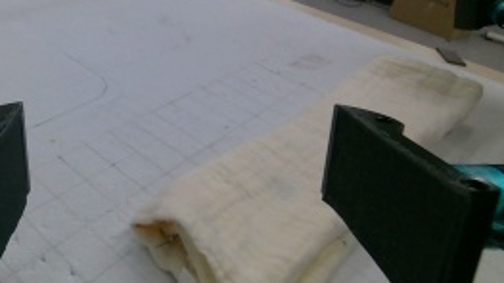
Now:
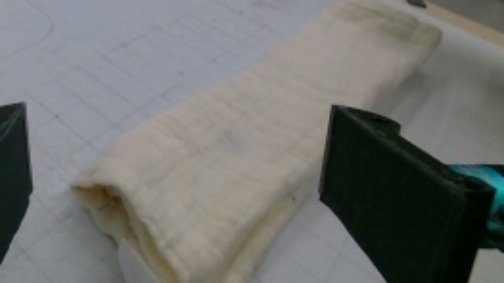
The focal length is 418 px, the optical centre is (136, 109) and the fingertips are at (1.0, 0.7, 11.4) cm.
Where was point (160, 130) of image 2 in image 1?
[210, 175]
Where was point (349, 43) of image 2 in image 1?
[388, 97]
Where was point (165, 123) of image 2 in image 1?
[215, 169]
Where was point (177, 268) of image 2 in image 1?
out of view
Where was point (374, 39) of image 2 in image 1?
[413, 93]
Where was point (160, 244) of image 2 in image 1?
[218, 274]
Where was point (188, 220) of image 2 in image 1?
[242, 257]
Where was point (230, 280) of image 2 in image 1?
out of view
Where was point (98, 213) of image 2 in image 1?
[156, 250]
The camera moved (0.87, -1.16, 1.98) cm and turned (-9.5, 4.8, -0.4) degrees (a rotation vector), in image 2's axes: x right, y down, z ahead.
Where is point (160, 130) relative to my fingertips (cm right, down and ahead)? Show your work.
Same point in image 1: (210, 175)
Lens distortion: small
Without the rotation = (210, 175) rotated by (9.5, -4.8, 0.4) degrees = (173, 105)
Parallax in y = 105 − 130 = -25 px
Pixels from centre = 105 − 109 = -4 px
Depth = (focal length × move down − pixels from centre × move ahead) / parallax = (418 × (-1.16) − (-4) × 1.98) / (-25) = (-484.88 − (-7.92)) / (-25) = -476.96 / (-25) = 19.1 cm
Right of the camera = (x − centre x) × depth / focal length = (160 − 136) × 19.1 / 418 = 1.1 cm
Down from the camera = (y − centre y) × depth / focal length = (130 − 109) × 19.1 / 418 = 1.0 cm
Offset = (right, down, depth) − fingertips = (1.1, 1.0, 19.1) − (1.0, 0.7, 11.4) = (0.1, 0.3, 7.7) cm
Between the fingers? no
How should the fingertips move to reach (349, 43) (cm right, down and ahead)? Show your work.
Same point in image 1: (388, 97)
Lens distortion: small, but there's too little parallax to triangulate reliably
Depth ≈ 29.5 cm
Right of the camera ≈ 15.2 cm
Down from the camera ≈ -4.7 cm
Offset = (right, down, depth) − fingertips = (15.2, -4.7, 29.5) − (1.0, 0.7, 11.4) = (14.2, -5.4, 18.1) cm
Between the fingers? no
